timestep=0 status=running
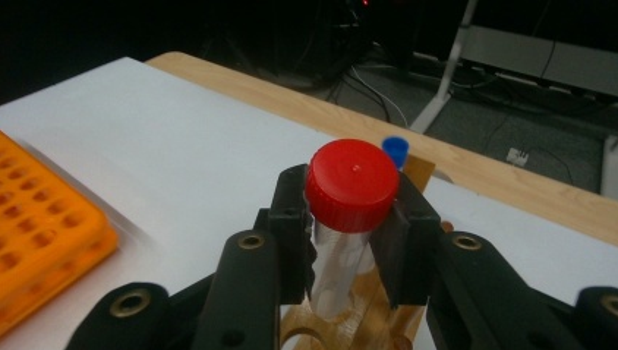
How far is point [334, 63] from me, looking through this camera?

Approximately 68 in.

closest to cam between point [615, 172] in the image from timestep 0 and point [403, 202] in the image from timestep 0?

Point [403, 202] in the image from timestep 0.

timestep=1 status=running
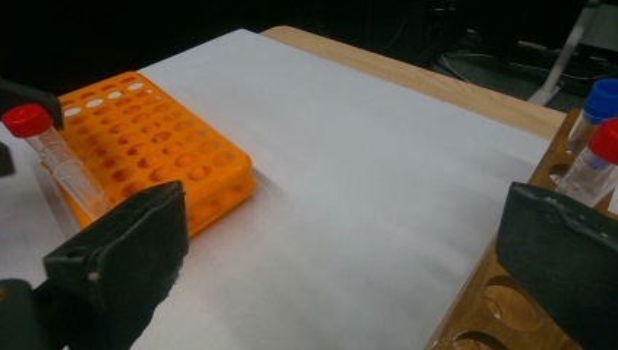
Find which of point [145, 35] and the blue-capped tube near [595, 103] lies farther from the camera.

Point [145, 35].

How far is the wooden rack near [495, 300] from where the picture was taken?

Approximately 5 in.

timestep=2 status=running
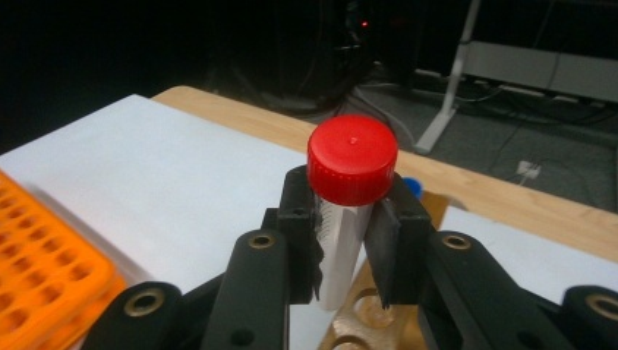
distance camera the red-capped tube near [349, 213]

Approximately 3 in.

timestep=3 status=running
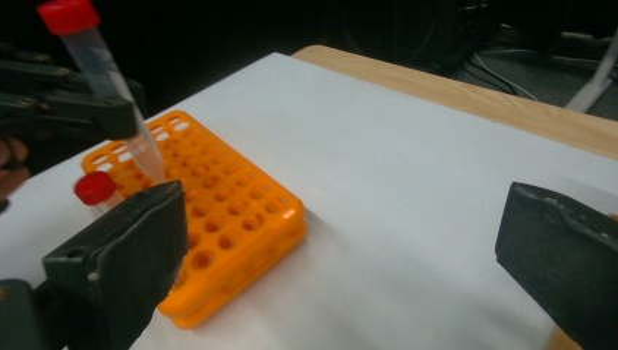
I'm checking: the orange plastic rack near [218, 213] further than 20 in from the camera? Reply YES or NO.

NO.

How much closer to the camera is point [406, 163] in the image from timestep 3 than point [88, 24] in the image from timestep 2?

28 in.

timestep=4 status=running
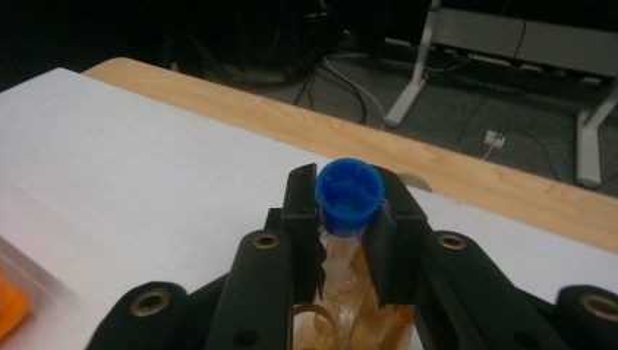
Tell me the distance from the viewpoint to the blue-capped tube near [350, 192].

Approximately 4 in.

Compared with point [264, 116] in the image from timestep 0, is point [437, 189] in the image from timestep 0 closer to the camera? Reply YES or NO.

YES.

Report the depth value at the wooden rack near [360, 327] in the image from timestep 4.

Approximately 8 in.

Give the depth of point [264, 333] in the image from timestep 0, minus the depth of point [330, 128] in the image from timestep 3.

-14 in.

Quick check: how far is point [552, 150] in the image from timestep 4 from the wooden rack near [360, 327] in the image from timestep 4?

Approximately 59 in.

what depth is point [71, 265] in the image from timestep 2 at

Approximately 10 in.

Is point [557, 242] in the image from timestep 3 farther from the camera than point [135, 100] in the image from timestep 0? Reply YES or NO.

NO.

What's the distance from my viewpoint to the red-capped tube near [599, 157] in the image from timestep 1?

Approximately 5 in.

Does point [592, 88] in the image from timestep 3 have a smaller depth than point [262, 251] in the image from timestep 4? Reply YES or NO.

NO.

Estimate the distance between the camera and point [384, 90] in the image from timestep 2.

Approximately 76 in.

